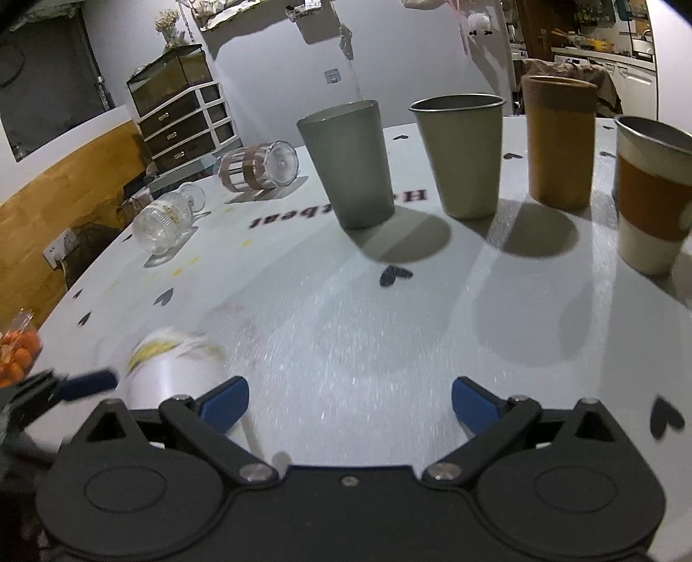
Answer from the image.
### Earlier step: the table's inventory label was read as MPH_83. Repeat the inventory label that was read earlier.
The inventory label was MPH_83.

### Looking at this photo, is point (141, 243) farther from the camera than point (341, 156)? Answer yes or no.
yes

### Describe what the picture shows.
A gripper faces a white table with several upright cups, two clear containers lying on their sides and small dark heart shapes on its surface.

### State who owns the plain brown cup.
Can't tell from the photo.

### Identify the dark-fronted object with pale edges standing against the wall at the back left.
It is a small set of drawers.

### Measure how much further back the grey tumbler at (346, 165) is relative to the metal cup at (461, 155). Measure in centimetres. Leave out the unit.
3.3

